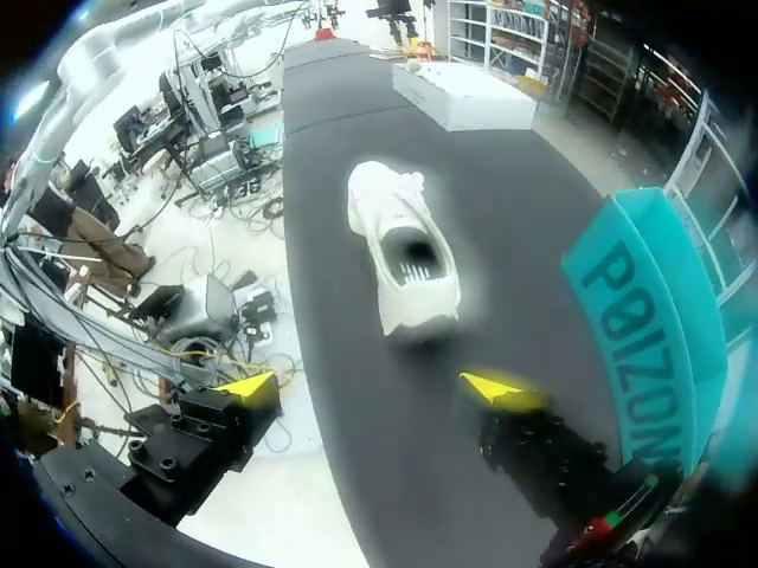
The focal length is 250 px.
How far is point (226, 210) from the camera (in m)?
1.583
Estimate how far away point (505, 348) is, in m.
0.274
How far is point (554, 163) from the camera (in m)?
0.435
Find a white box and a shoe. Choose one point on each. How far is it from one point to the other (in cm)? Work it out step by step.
White box: pixel (462, 97), depth ≈ 41.6 cm
Shoe: pixel (411, 255), depth ≈ 27.3 cm
Difference in the image plane ≈ 42.3 cm
Depth difference = 41.6 − 27.3 = 14.3 cm
Total distance = √(difference in the image plane² + depth difference²) = √(42.3² + 14.3²) = 44.7 cm
